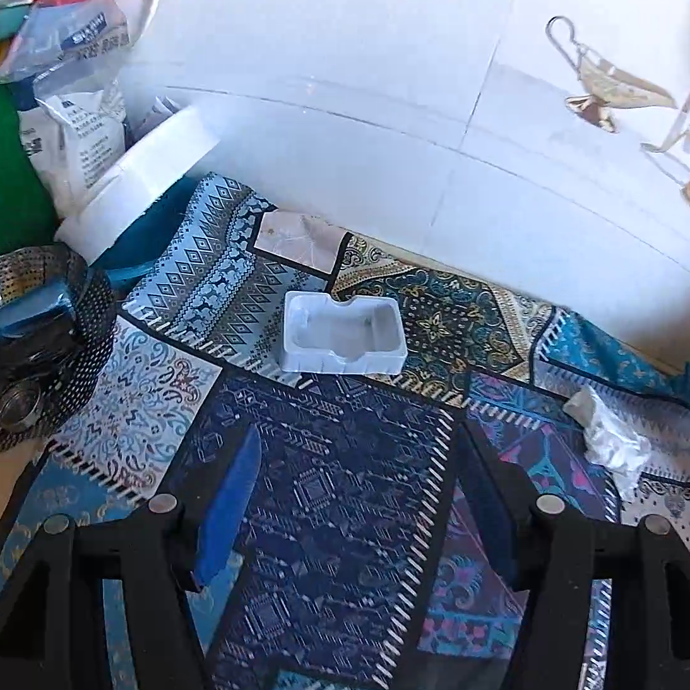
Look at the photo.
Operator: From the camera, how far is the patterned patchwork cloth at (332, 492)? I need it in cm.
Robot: 28.1cm
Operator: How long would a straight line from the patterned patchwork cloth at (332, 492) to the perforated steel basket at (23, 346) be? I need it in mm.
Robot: 282mm
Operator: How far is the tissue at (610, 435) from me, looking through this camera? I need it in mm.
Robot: 316mm
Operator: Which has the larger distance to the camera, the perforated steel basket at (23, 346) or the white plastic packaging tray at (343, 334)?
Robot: The white plastic packaging tray
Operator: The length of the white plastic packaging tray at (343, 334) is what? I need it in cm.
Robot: 11.0cm
